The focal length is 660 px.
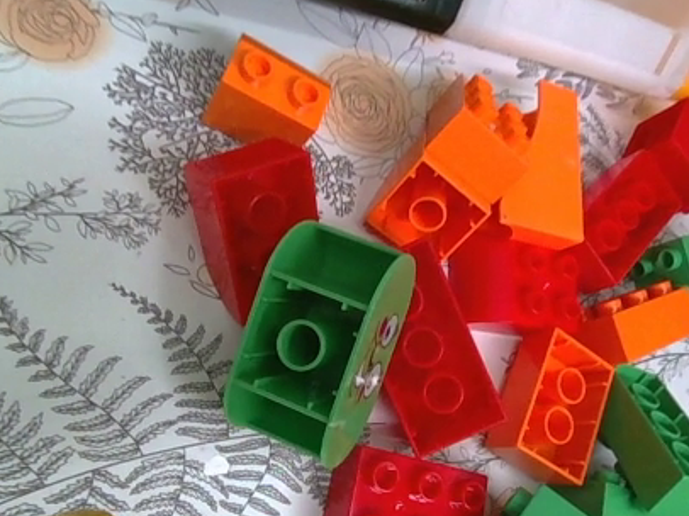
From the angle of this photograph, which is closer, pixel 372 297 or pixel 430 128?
pixel 372 297

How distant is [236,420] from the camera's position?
18.4 cm

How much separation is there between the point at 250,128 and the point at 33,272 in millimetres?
77

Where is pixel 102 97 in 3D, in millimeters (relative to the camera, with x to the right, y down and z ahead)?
(-74, -49, 214)

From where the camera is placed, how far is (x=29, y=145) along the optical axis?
0.20 metres

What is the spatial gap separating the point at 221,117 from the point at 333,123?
0.04m

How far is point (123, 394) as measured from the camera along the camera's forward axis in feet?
0.63

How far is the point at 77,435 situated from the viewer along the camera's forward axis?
18.6 centimetres

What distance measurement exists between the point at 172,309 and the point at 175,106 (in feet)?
0.22

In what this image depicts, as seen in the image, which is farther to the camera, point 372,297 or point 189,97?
point 189,97

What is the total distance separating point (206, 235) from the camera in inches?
7.90

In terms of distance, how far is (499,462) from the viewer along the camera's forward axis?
0.24m

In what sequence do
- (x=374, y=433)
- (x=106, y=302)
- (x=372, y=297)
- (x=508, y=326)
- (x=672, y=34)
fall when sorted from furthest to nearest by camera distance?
1. (x=672, y=34)
2. (x=508, y=326)
3. (x=374, y=433)
4. (x=106, y=302)
5. (x=372, y=297)

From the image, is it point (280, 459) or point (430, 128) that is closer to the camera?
point (280, 459)

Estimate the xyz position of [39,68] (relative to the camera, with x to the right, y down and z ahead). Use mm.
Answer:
(-90, -56, 209)

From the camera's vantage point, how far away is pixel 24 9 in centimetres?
21.2

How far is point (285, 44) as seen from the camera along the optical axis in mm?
247

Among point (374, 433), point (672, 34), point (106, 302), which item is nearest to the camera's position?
point (106, 302)

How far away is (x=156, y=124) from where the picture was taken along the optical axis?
21.9cm

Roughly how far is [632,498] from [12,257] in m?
0.21

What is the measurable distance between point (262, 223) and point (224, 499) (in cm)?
8.2

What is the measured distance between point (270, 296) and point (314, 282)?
0.01 meters

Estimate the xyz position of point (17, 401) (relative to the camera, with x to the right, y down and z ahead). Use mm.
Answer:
(-86, 38, 182)
